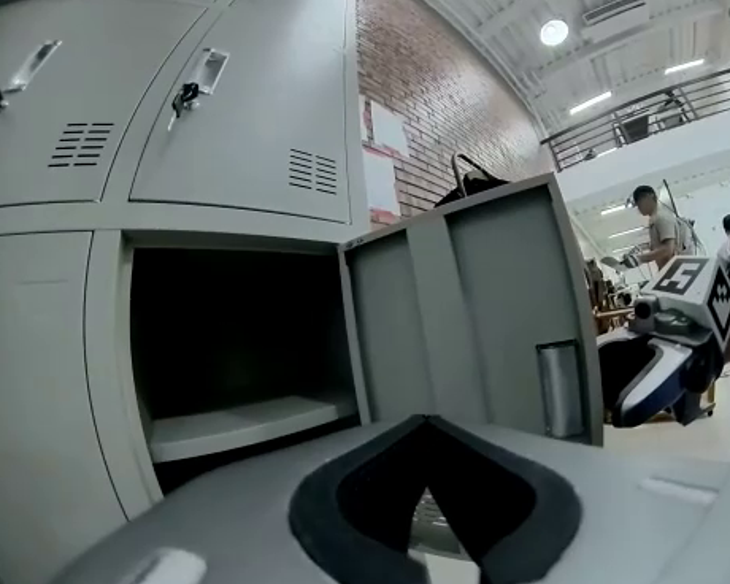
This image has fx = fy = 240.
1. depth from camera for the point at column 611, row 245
313.6 cm
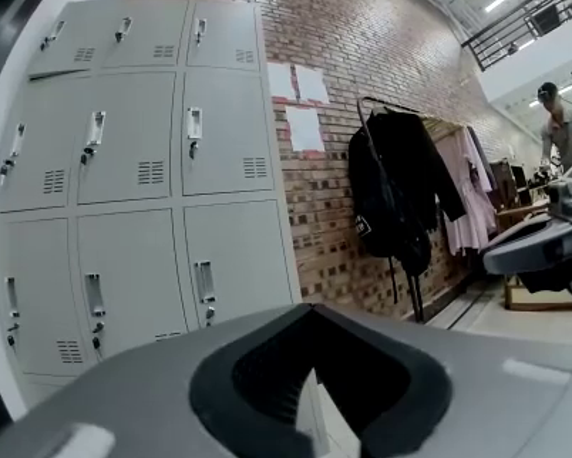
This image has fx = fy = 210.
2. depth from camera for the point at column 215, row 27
60.6 cm
